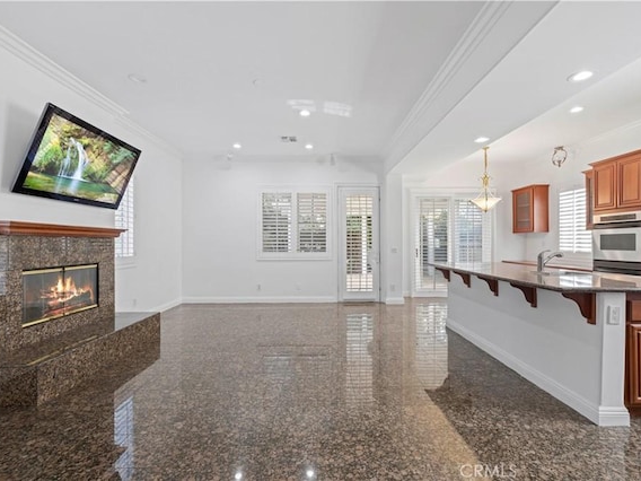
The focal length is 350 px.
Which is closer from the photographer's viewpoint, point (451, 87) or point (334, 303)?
point (451, 87)

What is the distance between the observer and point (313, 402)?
2.64 m

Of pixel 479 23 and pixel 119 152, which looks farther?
pixel 119 152

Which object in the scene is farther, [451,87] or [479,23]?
[451,87]

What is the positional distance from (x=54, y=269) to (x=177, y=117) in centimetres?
246

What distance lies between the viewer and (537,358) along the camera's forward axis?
9.65 ft

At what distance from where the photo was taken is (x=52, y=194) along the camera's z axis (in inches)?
131

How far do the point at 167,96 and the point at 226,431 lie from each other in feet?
11.8

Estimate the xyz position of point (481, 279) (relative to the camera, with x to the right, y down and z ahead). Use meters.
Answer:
(1.84, 0.44, 3.95)

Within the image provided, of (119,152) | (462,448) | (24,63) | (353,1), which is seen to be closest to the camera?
(462,448)

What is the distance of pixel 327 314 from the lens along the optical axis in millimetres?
5784

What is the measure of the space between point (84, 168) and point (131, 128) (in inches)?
64.4

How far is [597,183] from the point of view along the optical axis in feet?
16.1

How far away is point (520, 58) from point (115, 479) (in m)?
3.48

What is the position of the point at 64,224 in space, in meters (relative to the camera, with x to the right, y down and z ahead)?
(-2.58, -0.17, 3.59)

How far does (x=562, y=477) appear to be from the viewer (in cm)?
178

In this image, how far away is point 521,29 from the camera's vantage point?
2.10 m

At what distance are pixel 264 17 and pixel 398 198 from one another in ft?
15.3

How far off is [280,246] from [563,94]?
5.12 m

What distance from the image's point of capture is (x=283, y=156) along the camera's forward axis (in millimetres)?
6787

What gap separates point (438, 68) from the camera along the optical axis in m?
3.27

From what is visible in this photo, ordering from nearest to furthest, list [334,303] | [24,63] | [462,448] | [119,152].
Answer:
[462,448] < [24,63] < [119,152] < [334,303]

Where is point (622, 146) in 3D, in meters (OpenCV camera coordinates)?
(4.41, -1.38, 5.00)
